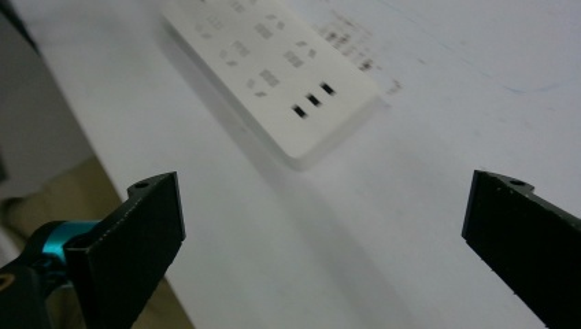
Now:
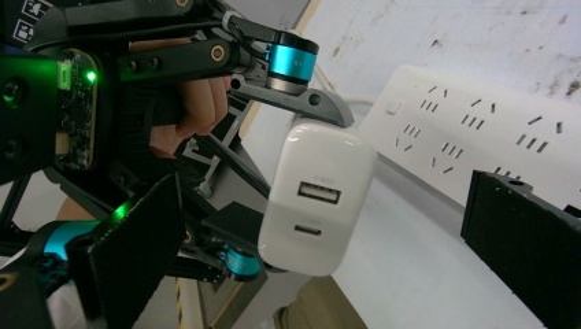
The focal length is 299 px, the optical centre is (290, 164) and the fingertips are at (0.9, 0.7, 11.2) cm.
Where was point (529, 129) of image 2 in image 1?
[294, 48]
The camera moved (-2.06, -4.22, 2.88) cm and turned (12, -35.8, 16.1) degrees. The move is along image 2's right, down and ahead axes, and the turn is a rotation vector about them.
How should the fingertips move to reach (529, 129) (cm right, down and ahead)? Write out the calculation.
Same point in image 1: (294, 48)
Lens distortion: small
Without the rotation = (294, 48) rotated by (-12, 35.8, -16.1) degrees = (470, 76)
Shift in x = 470 - 529 = -59 px
Pixels from centre = 470 - 290 = 180 px
Depth = (focal length * move right - pixels from centre * move ahead) / shift = (299 * (-2.06) - 180 * 2.88) / (-59) = (-615.94 - 518.4) / (-59) = -1134.34 / (-59) = 19.2 cm
Right of the camera ~ 15.6 cm
Down from the camera ~ -2.2 cm
From the fingertips = (right, down, depth) - fingertips = (15.6, -2.2, 19.2) - (0.9, 0.7, 11.2) = (14.7, -2.9, 8.0) cm
Would closing now pinch that exact spot? no
